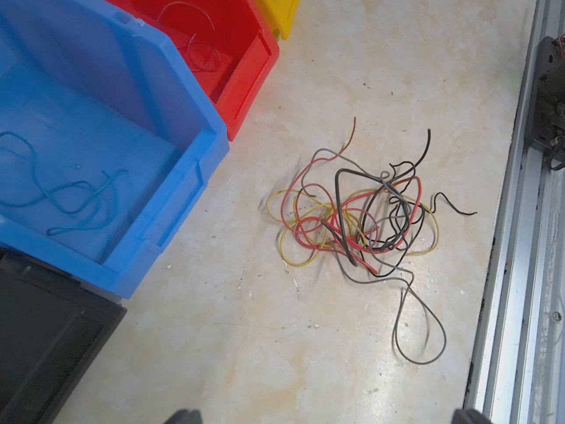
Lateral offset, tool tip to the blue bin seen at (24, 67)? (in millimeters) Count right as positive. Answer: -278
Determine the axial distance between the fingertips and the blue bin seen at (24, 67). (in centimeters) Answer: 26.0
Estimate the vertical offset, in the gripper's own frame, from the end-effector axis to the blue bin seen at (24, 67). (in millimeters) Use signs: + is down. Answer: -108
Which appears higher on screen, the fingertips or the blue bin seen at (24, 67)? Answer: The blue bin seen at (24, 67).
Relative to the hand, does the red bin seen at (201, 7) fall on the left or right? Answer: left
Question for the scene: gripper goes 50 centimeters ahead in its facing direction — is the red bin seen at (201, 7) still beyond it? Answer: No.
